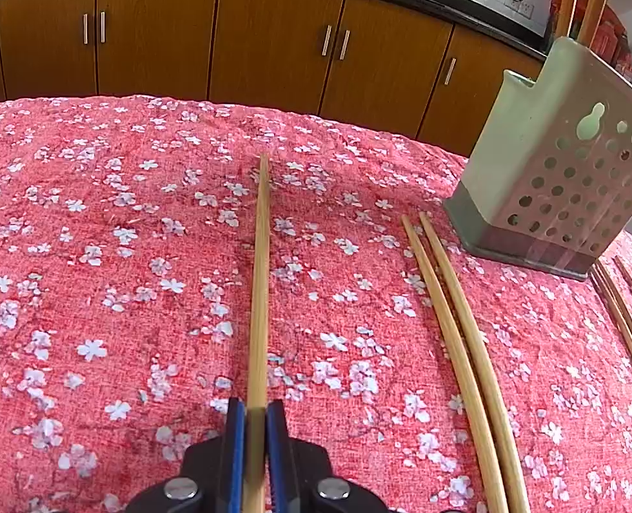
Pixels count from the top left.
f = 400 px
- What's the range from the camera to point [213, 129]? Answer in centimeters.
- 27.8 cm
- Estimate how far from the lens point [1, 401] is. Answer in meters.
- 0.100 m
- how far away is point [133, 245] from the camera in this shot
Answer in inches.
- 6.8 in
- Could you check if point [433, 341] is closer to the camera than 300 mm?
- yes
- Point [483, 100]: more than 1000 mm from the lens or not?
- yes
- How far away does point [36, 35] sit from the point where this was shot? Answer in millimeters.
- 948 mm
